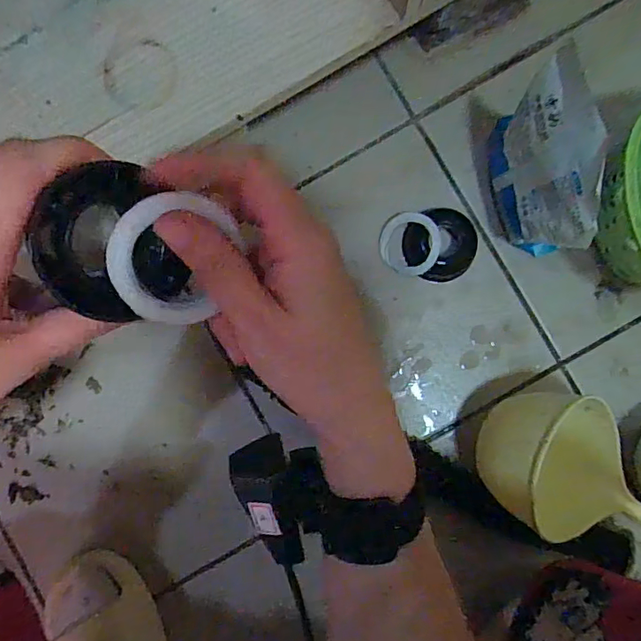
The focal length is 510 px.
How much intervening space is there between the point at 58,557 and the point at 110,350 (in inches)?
8.79

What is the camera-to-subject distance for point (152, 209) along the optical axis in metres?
0.20

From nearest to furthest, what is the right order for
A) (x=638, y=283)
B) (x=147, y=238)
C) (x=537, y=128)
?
(x=147, y=238) < (x=537, y=128) < (x=638, y=283)

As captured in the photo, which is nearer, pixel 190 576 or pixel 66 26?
pixel 66 26

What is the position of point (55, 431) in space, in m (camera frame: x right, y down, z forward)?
(-0.283, 0.118, 0.546)

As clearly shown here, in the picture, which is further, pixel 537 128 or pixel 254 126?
pixel 254 126

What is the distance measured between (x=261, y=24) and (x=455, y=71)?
22.0cm

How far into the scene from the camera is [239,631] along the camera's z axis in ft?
1.76

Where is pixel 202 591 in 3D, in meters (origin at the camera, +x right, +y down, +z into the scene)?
(-0.125, 0.288, 0.545)

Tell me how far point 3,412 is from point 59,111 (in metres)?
0.32

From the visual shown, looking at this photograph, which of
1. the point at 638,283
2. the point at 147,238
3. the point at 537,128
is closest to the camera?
the point at 147,238

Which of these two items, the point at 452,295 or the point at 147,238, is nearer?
the point at 147,238

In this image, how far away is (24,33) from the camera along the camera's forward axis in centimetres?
43.9

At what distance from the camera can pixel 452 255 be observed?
1.749 ft

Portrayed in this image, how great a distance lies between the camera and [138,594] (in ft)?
1.72

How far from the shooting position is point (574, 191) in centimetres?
39.9

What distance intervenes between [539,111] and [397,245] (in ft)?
0.59

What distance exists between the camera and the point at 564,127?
39.4cm

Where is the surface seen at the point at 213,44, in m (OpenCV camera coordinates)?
(-0.091, -0.234, 0.436)

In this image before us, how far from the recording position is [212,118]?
43.4 cm

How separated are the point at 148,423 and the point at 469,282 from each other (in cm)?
37.5

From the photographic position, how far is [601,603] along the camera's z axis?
1.320ft

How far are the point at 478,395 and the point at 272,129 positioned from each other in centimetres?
35.7
